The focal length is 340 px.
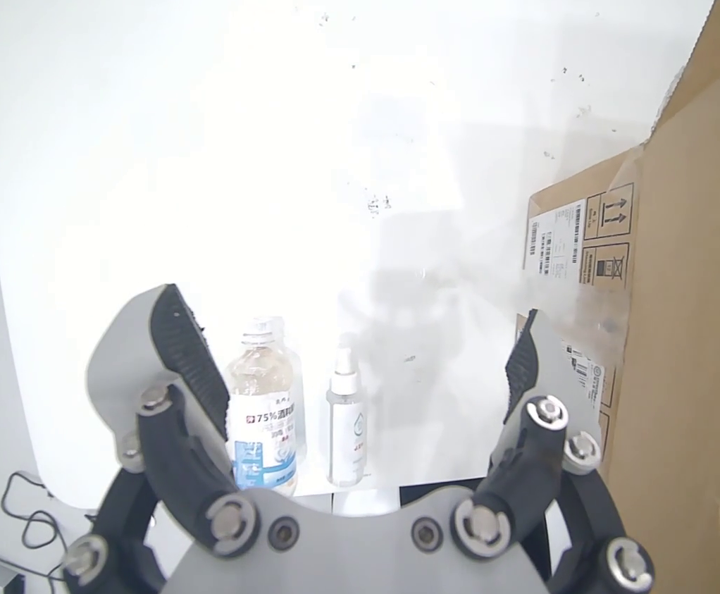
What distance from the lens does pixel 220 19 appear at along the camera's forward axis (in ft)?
1.060

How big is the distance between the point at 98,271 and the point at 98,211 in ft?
0.204

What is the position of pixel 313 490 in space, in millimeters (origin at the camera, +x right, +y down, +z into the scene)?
(-52, 216, 371)

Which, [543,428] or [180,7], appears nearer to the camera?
[543,428]

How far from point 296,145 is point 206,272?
159mm

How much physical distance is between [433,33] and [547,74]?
0.128m

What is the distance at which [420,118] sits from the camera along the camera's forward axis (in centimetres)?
34.2

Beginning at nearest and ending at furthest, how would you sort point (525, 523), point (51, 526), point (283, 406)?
point (525, 523)
point (283, 406)
point (51, 526)

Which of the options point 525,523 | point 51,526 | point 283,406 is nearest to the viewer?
point 525,523

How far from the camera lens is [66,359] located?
345 mm

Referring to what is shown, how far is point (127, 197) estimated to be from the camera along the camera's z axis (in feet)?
1.094

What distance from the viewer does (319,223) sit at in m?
0.346

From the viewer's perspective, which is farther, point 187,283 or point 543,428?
point 187,283

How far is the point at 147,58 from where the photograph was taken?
322 millimetres

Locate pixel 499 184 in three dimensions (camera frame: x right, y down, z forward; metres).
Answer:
(0.146, -0.118, 0.352)

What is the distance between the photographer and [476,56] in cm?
33.8

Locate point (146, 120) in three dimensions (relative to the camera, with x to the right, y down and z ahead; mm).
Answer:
(-216, -178, 328)

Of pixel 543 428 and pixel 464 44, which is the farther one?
pixel 464 44

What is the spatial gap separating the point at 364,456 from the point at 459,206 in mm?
279

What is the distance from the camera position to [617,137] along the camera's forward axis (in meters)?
0.353

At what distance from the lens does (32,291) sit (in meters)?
0.336

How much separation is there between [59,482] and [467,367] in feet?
1.577

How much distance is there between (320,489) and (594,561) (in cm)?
36.0
